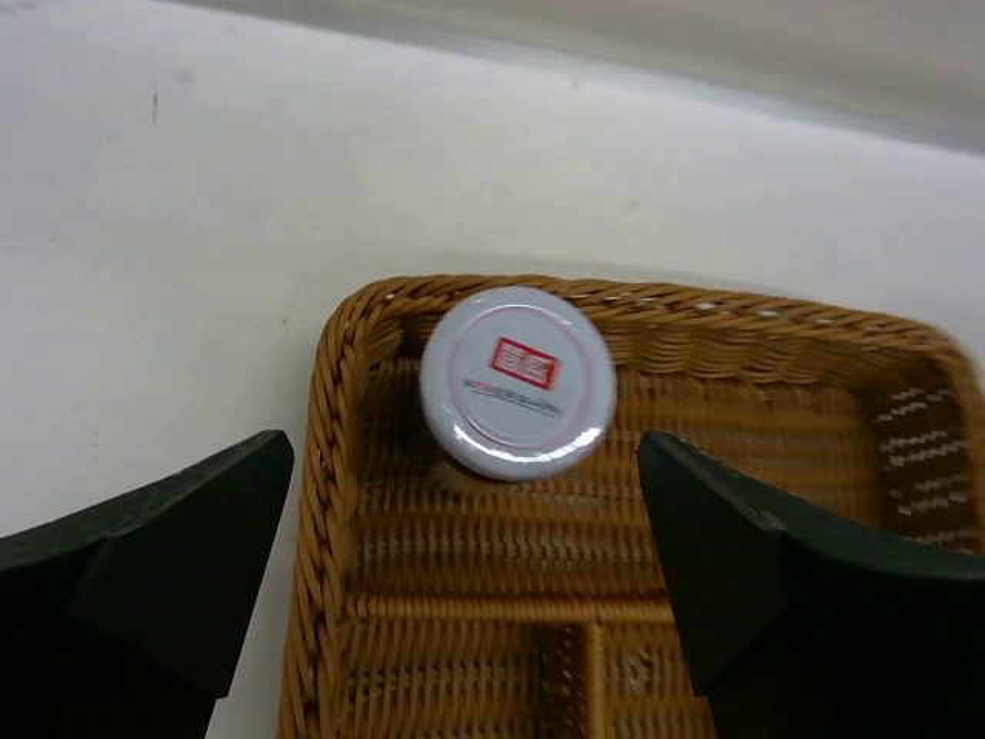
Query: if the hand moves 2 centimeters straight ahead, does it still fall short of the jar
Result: yes
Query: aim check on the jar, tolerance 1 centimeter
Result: no
